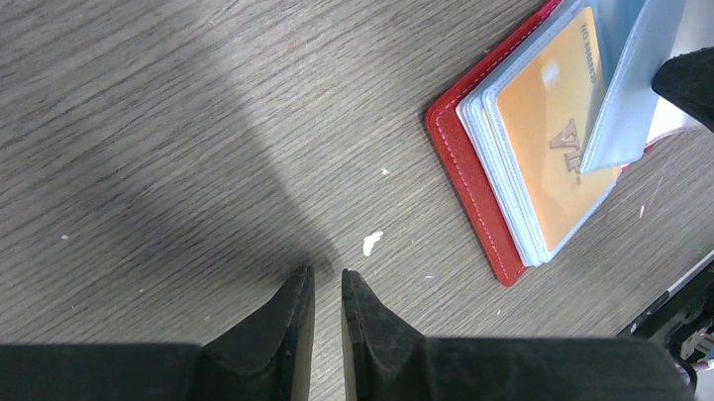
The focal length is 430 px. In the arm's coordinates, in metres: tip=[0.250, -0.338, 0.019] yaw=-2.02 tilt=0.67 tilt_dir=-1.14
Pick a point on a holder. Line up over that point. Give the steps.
Holder: pixel (468, 174)
Where the gripper would land: (317, 270)
Offset right in the picture ≈ 0.059 m
Offset up in the picture ≈ 0.031 m
Picture right, in the arm's axes = (cos(yaw), sin(yaw)) = (cos(-2.02), sin(-2.02)) = (-0.434, -0.901)
Picture up, in the arm's axes = (-sin(yaw), cos(yaw)) = (0.901, -0.434)
Move = offset right * picture right + offset up * picture up = 0.059 * (-0.434, -0.901) + 0.031 * (0.901, -0.434) = (0.002, -0.067) m
Target = tip + move = (0.250, -0.338) + (0.002, -0.067) = (0.252, -0.405) m
Length of the move = sqrt(0.002^2 + (-0.067)^2) = 0.067 m
Lined up before the move (within 0.02 m)? 0.067 >= 0.02, so no
